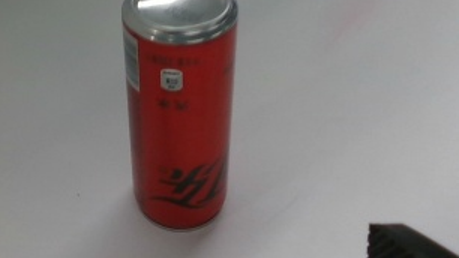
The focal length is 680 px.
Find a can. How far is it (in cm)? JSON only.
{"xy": [179, 101], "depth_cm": 30.9}
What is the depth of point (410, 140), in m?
0.41
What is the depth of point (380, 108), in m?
0.43
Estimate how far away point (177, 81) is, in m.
0.30
